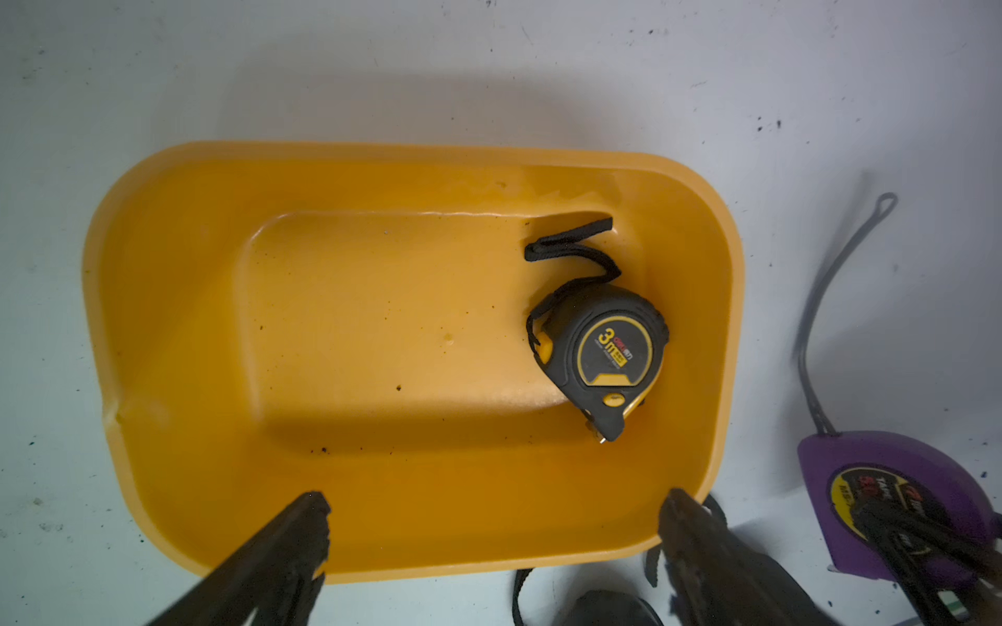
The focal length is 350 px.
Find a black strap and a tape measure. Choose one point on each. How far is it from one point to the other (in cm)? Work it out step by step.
Black strap: pixel (555, 246), depth ~ 18.9 cm
Tape measure: pixel (600, 340), depth ~ 17.3 cm
Difference in the image plane ~ 5.0 cm
Depth difference = 18.9 - 17.3 = 1.6 cm
Distance = sqrt(difference in the image plane**2 + depth difference**2) = sqrt(5.0**2 + 1.6**2) = 5.2 cm
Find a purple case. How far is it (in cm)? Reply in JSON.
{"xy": [878, 464], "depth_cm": 19.3}
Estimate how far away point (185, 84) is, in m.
0.168
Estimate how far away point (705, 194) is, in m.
0.134
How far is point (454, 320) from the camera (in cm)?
19.8
